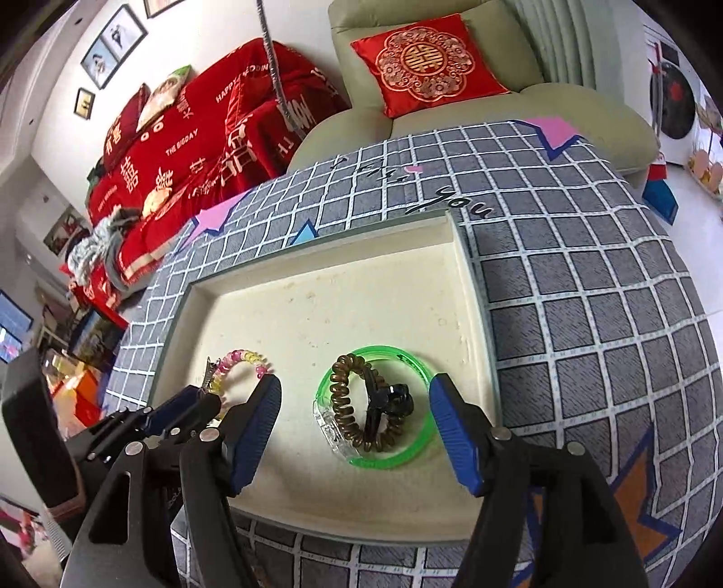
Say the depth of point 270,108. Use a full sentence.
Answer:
The estimated depth of point 270,108 from the camera is 71.6 cm.
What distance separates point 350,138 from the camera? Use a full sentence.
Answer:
The z-distance from the camera to point 350,138 is 58.8 cm.
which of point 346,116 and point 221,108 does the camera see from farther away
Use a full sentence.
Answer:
Depth comparison of point 346,116 and point 221,108: the farther is point 221,108.
